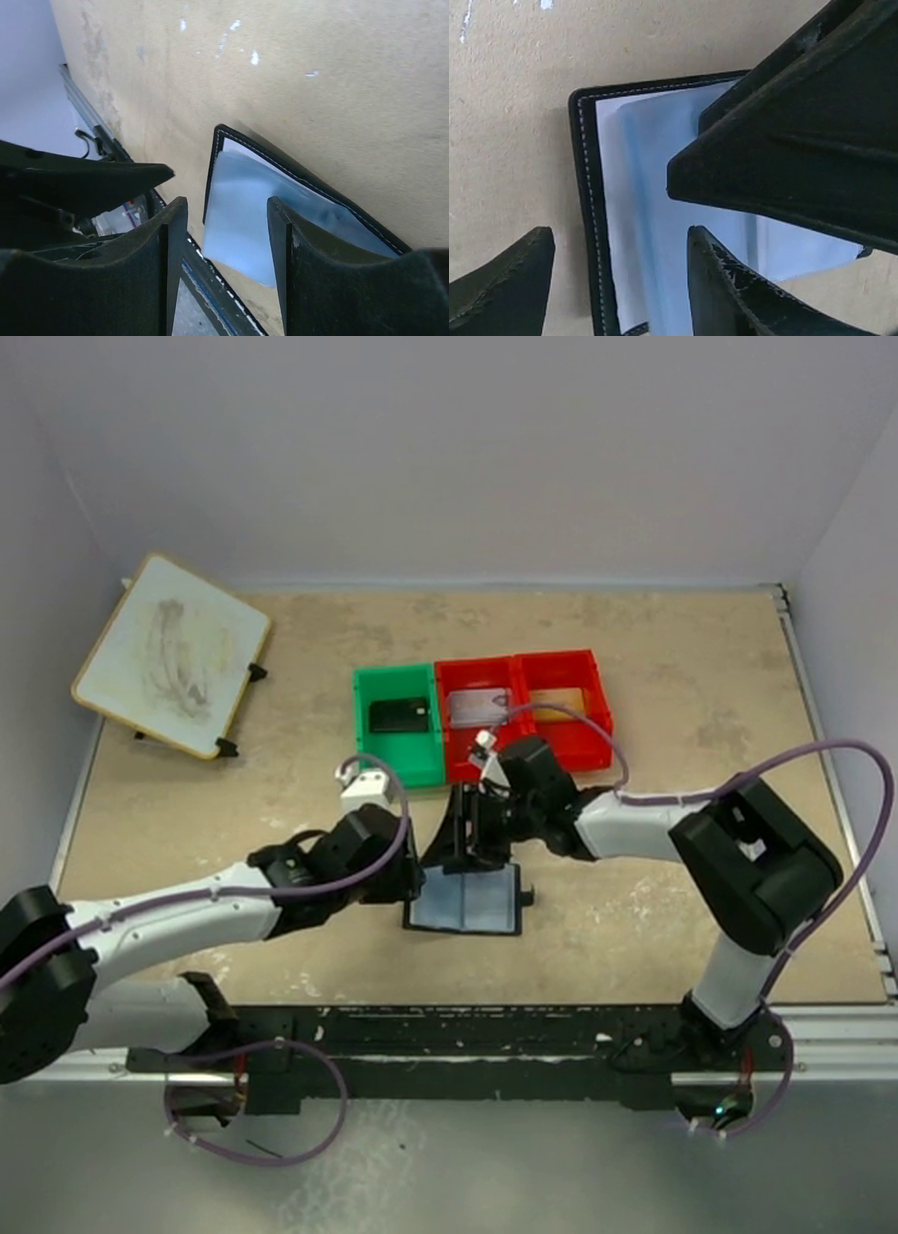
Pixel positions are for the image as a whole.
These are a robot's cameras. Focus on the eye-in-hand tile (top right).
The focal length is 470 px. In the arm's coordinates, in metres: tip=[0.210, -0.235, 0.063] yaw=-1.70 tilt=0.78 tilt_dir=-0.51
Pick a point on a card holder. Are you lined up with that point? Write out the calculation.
Card holder: pixel (616, 214)
Where the gripper would land if lowered straight down: (589, 210)
Offset right in the picture ≈ 0.012 m
Offset up in the picture ≈ -0.004 m
Picture right, in the arm's axes = (cos(yaw), sin(yaw)) = (cos(-1.70), sin(-1.70)) = (-0.129, -0.992)
Picture up, in the arm's axes = (-sin(yaw), cos(yaw)) = (0.992, -0.129)
Move = offset right · picture right + offset up · picture up = 0.012 · (-0.129, -0.992) + (-0.004) · (0.992, -0.129) = (-0.006, -0.011) m
Target = tip + move = (0.210, -0.235) + (-0.006, -0.011) = (0.204, -0.246) m
Length of the move = √((-0.006)² + (-0.011)²) = 0.013 m
Lined up (within 0.02 m)? 0.013 < 0.02, so yes
